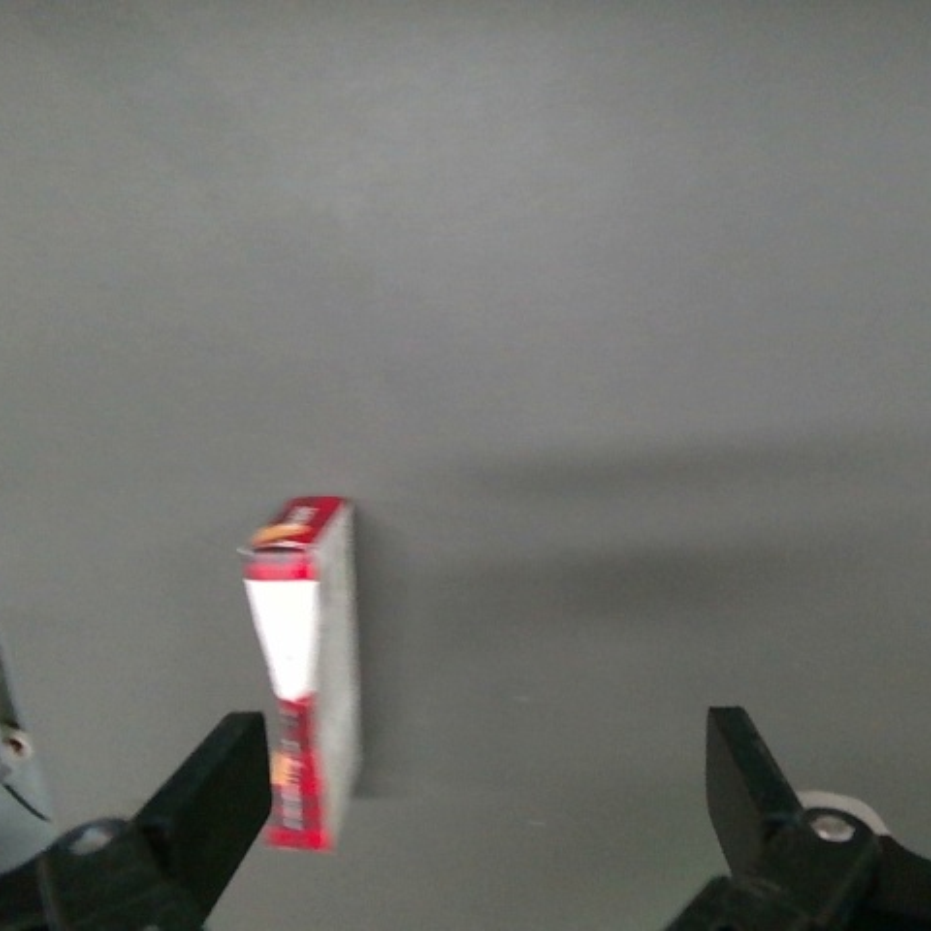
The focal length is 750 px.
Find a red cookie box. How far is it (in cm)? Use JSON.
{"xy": [303, 668], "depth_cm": 45.3}
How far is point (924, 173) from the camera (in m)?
0.47
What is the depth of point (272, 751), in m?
0.57
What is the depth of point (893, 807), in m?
0.59
